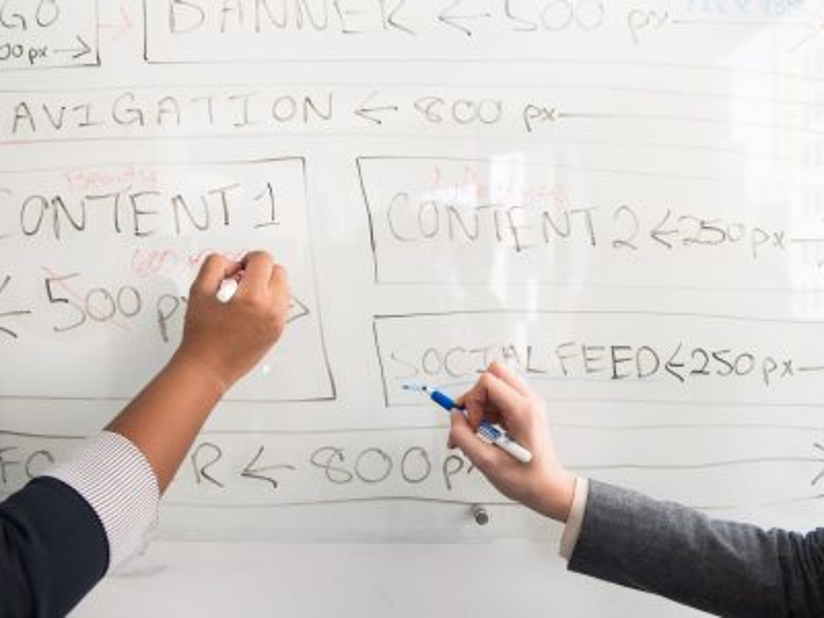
Query: Looking at this photo, is the striped shirt cuff at pixel (116, 491) or the blue dry-erase marker at pixel (483, 429) farther from where the picture was taken?
Result: The blue dry-erase marker
Query: Distance, the blue dry-erase marker at pixel (483, 429) to the striped shirt cuff at pixel (116, 491) in m?
Result: About 0.316 m
Query: What depth would a depth sensor at the camera report for the spot at (548, 147) in m?
Result: About 0.741 m
Query: From the camera, how far is the spot at (567, 392) in m?
Result: About 0.753 m
Query: distance from camera to the spot at (143, 192) in m?
Result: About 0.745 m
